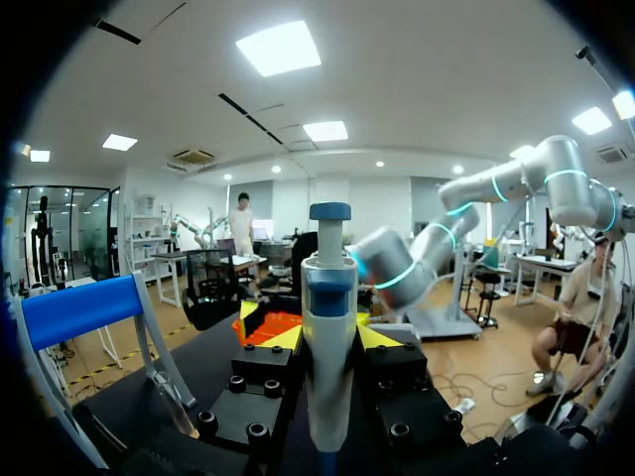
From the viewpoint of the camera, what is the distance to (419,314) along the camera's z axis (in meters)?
2.283

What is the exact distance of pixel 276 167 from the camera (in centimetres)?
446.3

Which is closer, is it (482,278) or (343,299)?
(343,299)

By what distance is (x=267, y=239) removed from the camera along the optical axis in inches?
220.53

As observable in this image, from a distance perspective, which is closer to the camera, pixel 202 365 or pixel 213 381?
pixel 213 381

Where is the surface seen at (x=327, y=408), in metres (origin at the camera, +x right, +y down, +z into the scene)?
(0.000, 0.094, 0.097)

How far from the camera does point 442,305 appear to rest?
2796 mm

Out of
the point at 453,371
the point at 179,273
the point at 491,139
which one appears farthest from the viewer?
the point at 179,273

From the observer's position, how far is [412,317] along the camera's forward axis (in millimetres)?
2220

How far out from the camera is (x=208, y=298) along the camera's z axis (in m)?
1.612

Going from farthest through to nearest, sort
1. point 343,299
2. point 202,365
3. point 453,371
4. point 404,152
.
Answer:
1. point 404,152
2. point 453,371
3. point 202,365
4. point 343,299

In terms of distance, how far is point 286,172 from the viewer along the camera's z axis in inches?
193.60

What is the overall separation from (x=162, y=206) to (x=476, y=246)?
7389mm

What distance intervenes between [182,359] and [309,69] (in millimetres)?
2270

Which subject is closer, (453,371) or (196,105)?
(453,371)

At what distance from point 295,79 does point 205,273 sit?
6.700ft

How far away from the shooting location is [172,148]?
265.7 centimetres

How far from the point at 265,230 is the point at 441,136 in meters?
4.898

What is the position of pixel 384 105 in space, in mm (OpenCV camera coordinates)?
(700, -1744, 2087)

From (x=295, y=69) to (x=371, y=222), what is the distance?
4.085 m

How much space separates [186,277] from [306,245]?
5125 mm

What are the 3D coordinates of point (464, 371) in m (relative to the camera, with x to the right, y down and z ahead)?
(1.124, 1.012, 1.227)

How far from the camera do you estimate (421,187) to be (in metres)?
4.877
